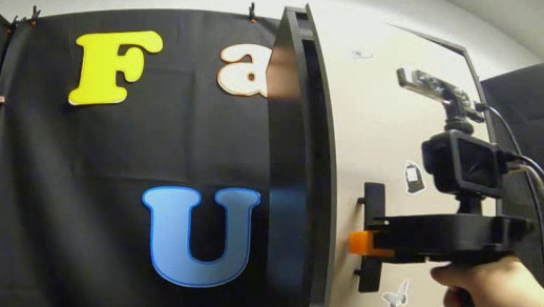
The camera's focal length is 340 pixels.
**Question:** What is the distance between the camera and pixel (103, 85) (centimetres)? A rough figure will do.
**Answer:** Somewhere near 93 cm.

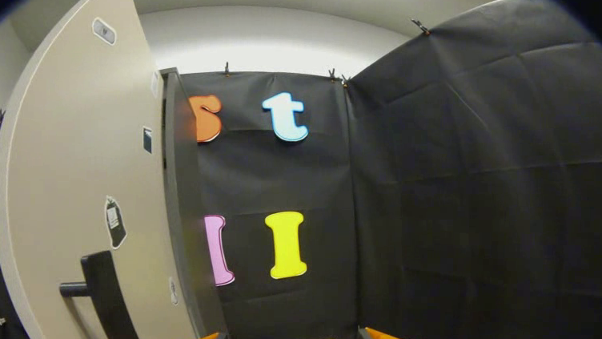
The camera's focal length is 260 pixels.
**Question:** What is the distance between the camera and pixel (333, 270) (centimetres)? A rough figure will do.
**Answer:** Somewhere near 106 cm.

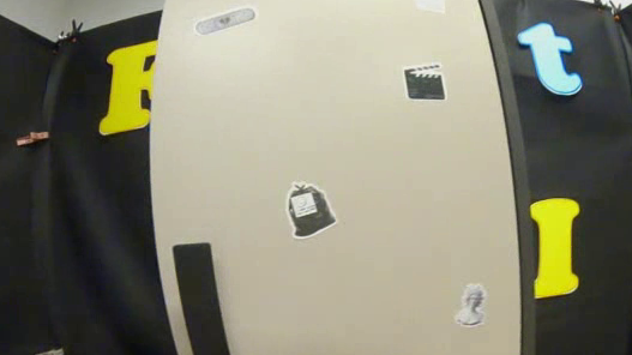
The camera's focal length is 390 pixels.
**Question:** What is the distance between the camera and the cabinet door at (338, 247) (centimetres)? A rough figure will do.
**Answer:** Somewhere near 34 cm.

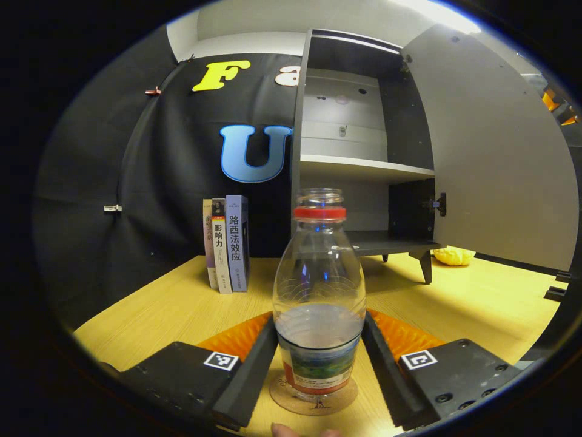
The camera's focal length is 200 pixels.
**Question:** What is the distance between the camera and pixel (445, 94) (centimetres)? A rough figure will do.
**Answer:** Somewhere near 27 cm.

